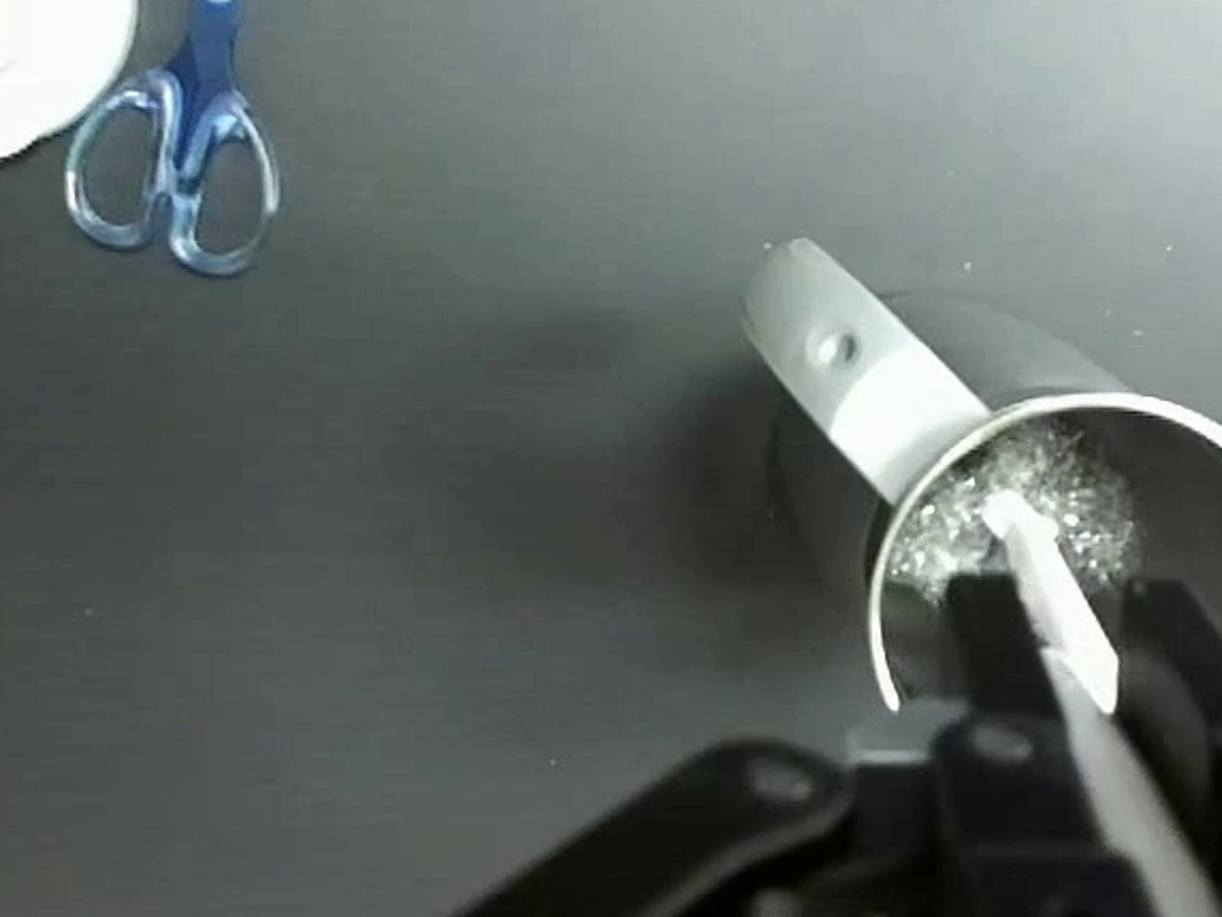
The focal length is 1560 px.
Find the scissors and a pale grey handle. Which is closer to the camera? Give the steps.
Scissors: at (186, 92), depth ≈ 48.5 cm
Pale grey handle: at (869, 380), depth ≈ 29.4 cm
Comparison: 29.4 < 48.5
Closer to the camera: pale grey handle
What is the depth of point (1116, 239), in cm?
51.4
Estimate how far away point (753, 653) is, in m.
0.534
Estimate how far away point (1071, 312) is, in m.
0.518
